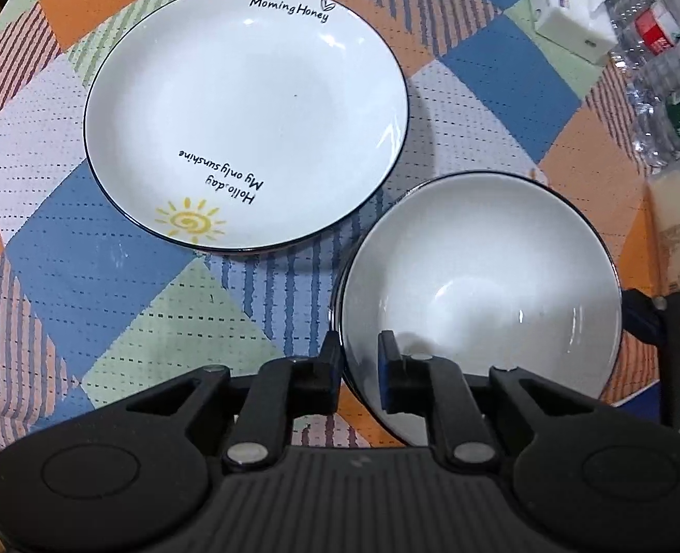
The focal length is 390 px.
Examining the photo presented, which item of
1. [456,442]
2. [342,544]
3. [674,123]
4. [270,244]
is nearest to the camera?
[342,544]

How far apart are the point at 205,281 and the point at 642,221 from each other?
0.41m

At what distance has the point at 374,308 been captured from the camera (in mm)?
156

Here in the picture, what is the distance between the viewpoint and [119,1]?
0.25m

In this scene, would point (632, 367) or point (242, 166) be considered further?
point (632, 367)

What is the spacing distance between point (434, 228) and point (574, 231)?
0.06 metres

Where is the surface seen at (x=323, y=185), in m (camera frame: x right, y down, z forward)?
(-0.010, -0.055, 0.229)

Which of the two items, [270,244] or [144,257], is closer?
[270,244]

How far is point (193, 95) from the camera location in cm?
22.7

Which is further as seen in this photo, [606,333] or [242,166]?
[242,166]

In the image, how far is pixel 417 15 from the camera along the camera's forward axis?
0.30 metres

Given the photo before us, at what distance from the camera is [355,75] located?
24.0cm

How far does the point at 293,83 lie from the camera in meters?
0.24

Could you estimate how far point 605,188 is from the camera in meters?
0.30

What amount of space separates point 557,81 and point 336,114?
0.25 meters

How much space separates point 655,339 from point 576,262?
2.12 inches

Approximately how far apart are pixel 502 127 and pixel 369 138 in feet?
0.46

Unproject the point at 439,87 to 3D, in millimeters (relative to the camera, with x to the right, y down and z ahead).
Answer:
(82, -156, 287)

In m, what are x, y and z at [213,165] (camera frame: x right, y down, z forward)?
(-0.078, -0.066, 0.221)

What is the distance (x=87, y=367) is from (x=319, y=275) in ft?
0.57

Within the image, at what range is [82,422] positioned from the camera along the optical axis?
6.3 centimetres

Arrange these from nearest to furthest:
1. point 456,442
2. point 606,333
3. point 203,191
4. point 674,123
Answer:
point 456,442, point 606,333, point 203,191, point 674,123

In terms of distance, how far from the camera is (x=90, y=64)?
0.24 m
